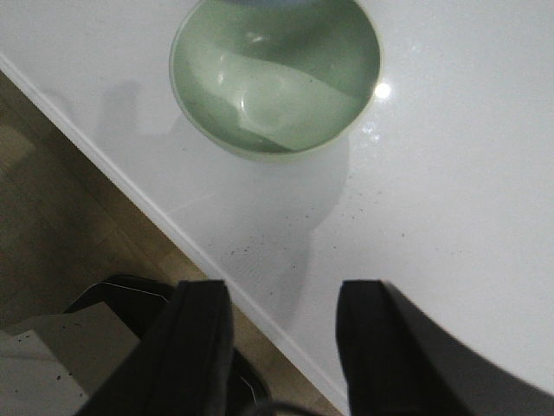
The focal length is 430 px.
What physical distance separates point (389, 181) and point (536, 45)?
0.540 feet

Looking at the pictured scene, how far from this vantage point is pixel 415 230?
0.295m

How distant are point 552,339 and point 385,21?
25.8 cm

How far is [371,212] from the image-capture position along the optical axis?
30.0 cm

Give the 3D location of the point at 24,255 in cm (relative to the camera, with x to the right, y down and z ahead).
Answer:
(-68.1, 15.6, 117.4)

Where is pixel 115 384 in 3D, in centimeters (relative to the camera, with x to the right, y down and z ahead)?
(-2.8, 3.3, 7.7)

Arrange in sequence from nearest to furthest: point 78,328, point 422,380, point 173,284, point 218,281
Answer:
1. point 422,380
2. point 218,281
3. point 78,328
4. point 173,284

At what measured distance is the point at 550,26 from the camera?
340mm

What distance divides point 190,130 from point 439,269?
20.3 cm

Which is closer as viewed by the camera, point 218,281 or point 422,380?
point 422,380

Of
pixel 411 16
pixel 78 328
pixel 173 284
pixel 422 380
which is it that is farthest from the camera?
pixel 173 284

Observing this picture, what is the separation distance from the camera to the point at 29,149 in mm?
1263

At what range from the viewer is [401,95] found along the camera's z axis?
1.069ft

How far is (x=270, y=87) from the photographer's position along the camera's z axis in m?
0.316

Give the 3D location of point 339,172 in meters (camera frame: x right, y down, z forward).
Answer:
(0.048, -0.019, 0.309)

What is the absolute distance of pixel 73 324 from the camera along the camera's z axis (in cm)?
75.8

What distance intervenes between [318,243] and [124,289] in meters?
0.817

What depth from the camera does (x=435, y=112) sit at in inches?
12.64

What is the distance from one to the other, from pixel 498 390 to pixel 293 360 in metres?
0.218

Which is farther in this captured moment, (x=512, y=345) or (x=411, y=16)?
(x=411, y=16)

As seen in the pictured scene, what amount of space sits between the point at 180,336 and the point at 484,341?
0.816ft

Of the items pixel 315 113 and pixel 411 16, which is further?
pixel 411 16

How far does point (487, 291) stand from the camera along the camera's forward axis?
282 millimetres
